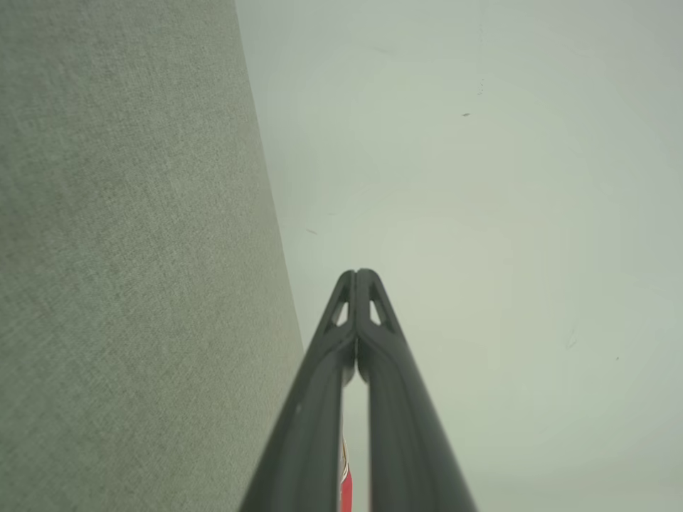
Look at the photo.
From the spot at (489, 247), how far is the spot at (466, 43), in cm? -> 31.2 cm
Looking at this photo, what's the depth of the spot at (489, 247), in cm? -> 58.5 cm
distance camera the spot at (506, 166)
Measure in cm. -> 52.7 cm
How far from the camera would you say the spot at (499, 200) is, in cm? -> 55.0 cm
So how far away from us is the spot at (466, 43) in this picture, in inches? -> 18.2 in
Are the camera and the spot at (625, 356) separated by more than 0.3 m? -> yes
